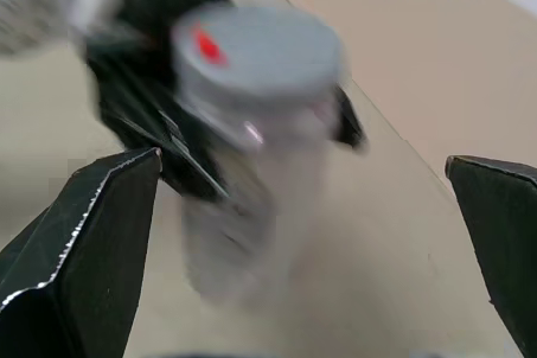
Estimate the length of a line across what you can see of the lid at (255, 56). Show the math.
Physical size ~ 5.1 cm
Endpoints: (174, 56), (341, 56)
Size in pixels = 341 - 174 = 167 px
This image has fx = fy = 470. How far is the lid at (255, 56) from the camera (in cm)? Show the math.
Depth = focal length * physical size / size in pixels = 470 * 5.1 / 167 = 14.4 cm
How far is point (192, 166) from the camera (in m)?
0.141
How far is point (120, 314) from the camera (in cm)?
7.6
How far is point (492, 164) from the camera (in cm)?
8.8
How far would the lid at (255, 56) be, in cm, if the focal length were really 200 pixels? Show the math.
Depth = focal length * physical size / size in pixels = 200 * 5.1 / 167 = 6.1 cm
